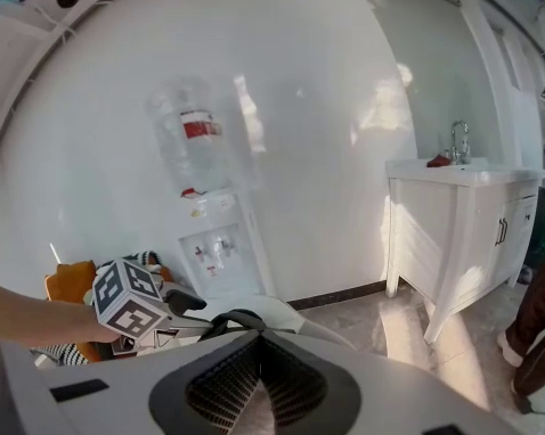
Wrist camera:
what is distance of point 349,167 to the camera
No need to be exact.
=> 82 cm
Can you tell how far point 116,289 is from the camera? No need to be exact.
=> 14 cm
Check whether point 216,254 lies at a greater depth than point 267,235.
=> no
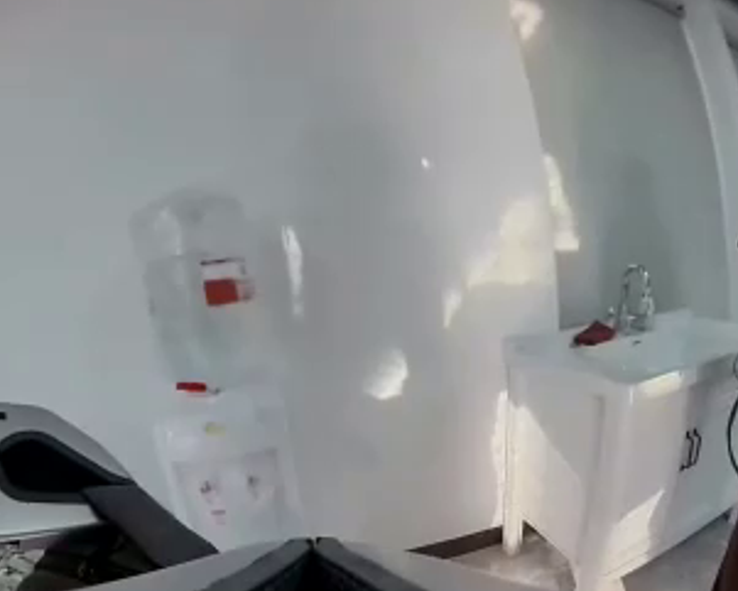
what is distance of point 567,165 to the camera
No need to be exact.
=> 134 cm
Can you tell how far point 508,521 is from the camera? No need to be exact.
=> 116 cm
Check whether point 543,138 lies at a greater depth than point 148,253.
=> yes
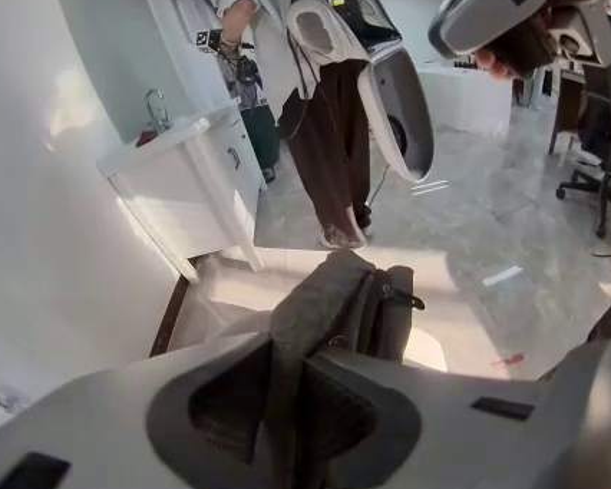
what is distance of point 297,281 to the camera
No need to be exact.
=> 102 cm
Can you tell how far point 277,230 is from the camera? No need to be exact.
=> 131 cm
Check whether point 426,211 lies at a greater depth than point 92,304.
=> yes
